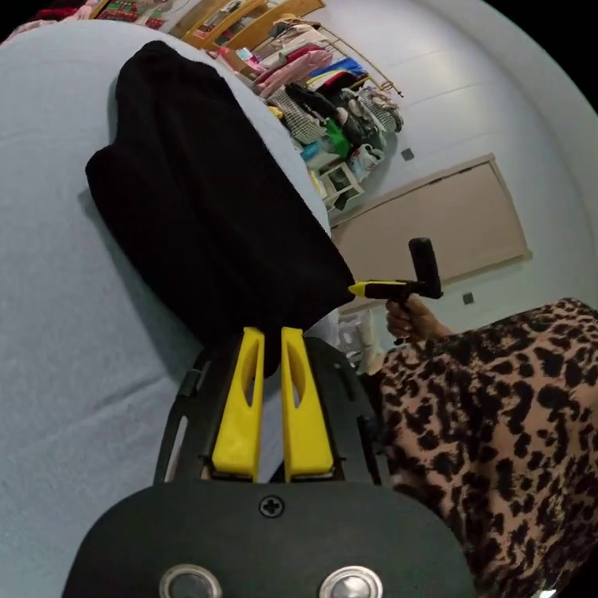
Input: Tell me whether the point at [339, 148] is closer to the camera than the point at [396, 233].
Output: Yes
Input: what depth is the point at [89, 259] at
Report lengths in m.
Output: 0.13 meters
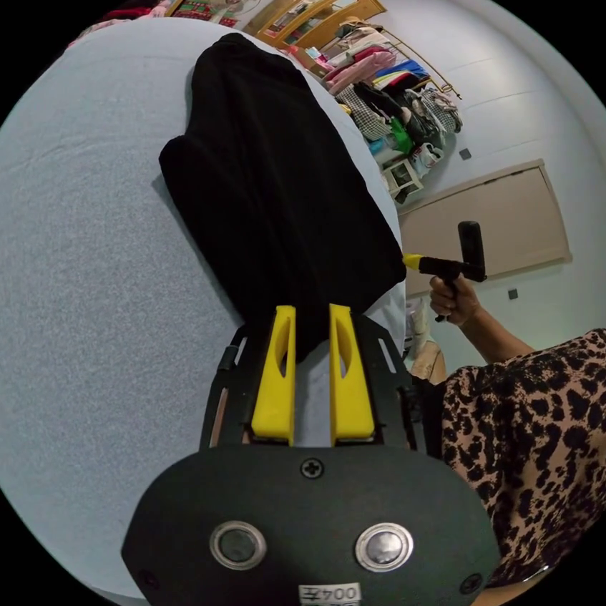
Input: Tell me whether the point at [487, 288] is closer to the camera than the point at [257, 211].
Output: No
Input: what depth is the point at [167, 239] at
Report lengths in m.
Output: 0.14 meters
